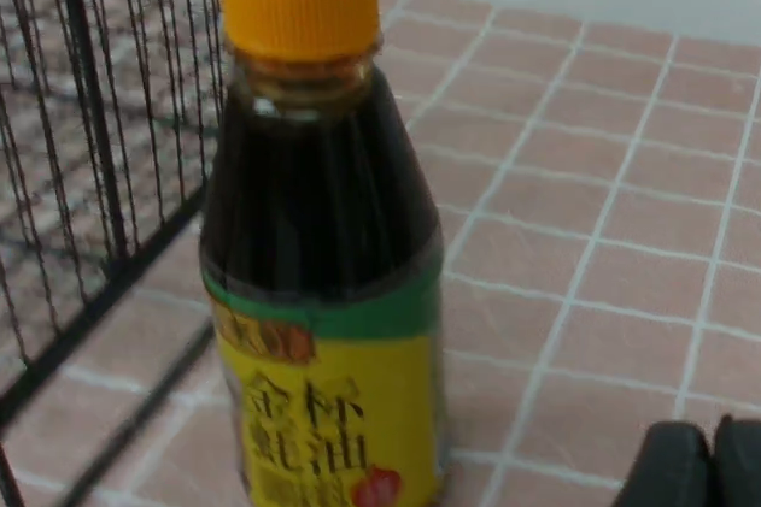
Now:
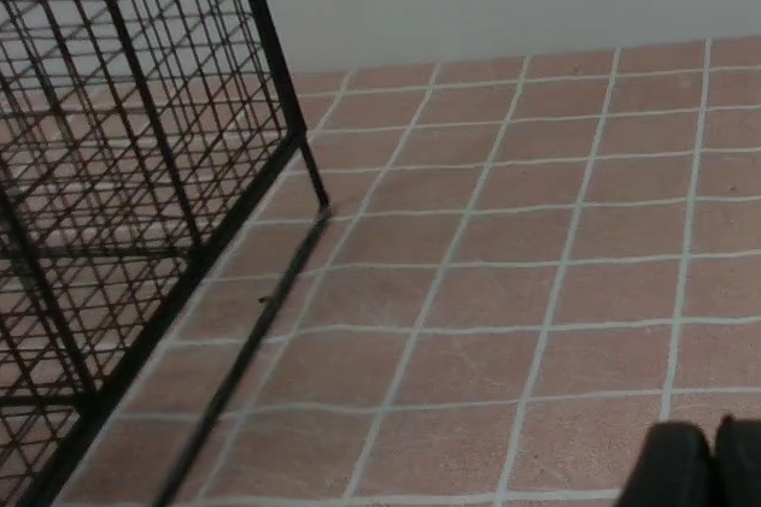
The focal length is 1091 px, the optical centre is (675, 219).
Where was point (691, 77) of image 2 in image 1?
[744, 83]
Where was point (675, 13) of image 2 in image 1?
[742, 15]
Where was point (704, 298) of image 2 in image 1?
[729, 307]
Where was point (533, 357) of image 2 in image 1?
[554, 327]
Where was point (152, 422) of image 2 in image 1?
[157, 304]
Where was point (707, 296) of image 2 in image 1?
[732, 306]
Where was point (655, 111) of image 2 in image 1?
[705, 108]
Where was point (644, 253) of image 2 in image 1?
[677, 249]
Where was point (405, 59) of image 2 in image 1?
out of view
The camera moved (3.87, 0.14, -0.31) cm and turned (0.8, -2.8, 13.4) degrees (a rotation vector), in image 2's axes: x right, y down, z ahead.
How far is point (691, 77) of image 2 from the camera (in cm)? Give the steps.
Match in image 1: (744, 83)
Lens distortion: small
Corrected for the turn = (744, 83) rotated by (-0.8, 2.8, -13.4) degrees = (765, 79)
Shift in x = 765 − 691 = 74 px
Pixels from centre = 765 − 675 = 90 px
Depth = (focal length × move right − pixels from centre × move ahead) ÷ shift = (1091 × 3.87 − 90 × (-0.31)) ÷ 74 = (4222.17 − (-27.9)) ÷ 74 = 4250.07 ÷ 74 = 57.4 cm
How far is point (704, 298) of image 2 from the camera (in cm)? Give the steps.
Match in image 1: (729, 307)
Lens distortion: small
Corrected for the turn = (729, 307) rotated by (-0.8, 2.8, -13.4) degrees = (803, 301)
Shift in x = 803 − 704 = 99 px
Pixels from centre = 803 − 675 = 128 px
Depth = (focal length × move right − pixels from centre × move ahead) ÷ shift = (1091 × 3.87 − 128 × (-0.31)) ÷ 99 = (4222.17 − (-39.68)) ÷ 99 = 4261.85 ÷ 99 = 43.0 cm
